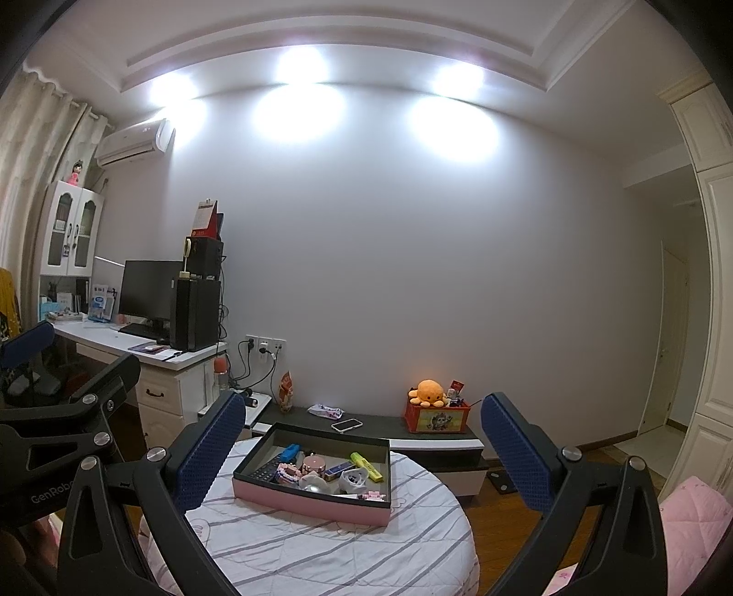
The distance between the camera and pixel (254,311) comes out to 1.55 metres.
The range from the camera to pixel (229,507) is 0.36 metres.
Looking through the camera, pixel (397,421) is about 1.52 metres away.
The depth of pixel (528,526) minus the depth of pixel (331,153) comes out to -0.56 metres.
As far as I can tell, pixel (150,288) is 1.36 metres from the camera.
